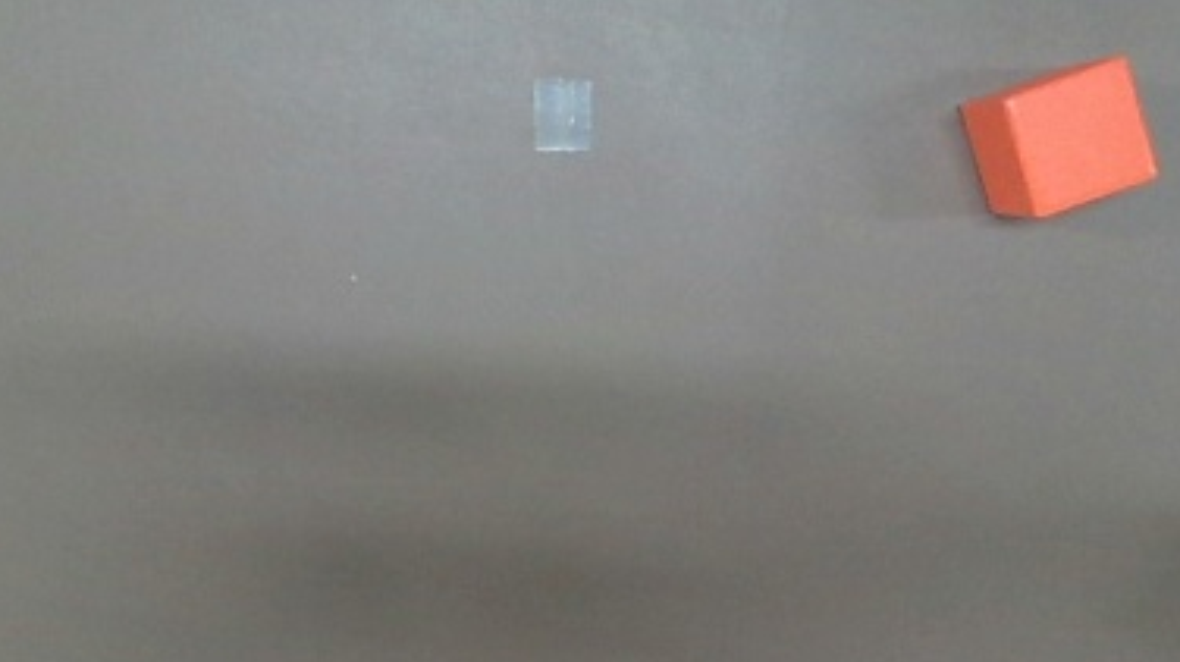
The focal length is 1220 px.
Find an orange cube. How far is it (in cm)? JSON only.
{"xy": [1059, 142], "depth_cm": 46.7}
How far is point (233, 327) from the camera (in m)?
0.534
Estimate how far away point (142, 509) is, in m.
0.548
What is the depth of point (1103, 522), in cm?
53.7
